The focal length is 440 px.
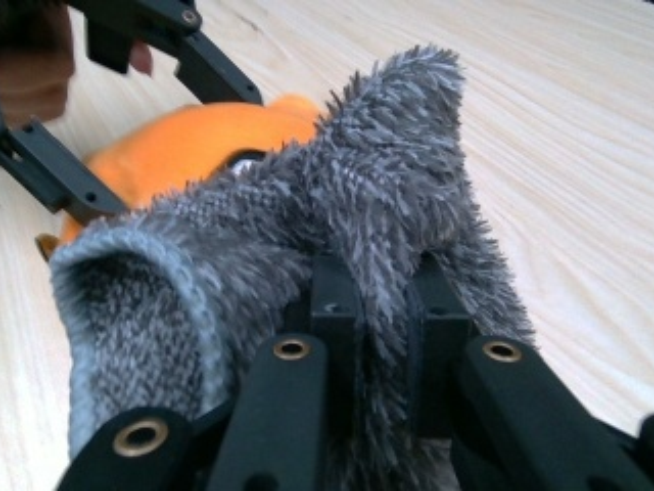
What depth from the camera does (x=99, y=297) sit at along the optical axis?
10.0cm

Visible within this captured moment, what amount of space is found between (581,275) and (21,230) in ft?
0.958

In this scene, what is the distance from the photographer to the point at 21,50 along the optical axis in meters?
0.179

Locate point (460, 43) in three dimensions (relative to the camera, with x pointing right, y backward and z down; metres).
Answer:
(0.112, -0.371, -0.169)

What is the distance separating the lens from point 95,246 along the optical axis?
94mm

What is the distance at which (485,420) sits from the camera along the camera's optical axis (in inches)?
2.37

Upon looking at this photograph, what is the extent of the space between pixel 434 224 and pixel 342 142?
0.026 metres

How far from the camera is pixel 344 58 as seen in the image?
359 mm

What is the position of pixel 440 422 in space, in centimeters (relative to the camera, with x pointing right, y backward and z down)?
(2.0, -7.7, 3.1)

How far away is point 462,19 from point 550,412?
1.397ft

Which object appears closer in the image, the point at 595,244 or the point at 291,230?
the point at 291,230

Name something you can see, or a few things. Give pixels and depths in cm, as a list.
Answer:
- grey cover (323,228): 9.4 cm

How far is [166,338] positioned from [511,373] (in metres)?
0.067

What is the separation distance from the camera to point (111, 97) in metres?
0.326

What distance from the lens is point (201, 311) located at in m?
0.083

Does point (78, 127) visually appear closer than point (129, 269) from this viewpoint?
No

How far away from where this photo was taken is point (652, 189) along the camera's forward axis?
25.0cm

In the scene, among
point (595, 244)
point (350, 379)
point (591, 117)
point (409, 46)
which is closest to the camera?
point (350, 379)
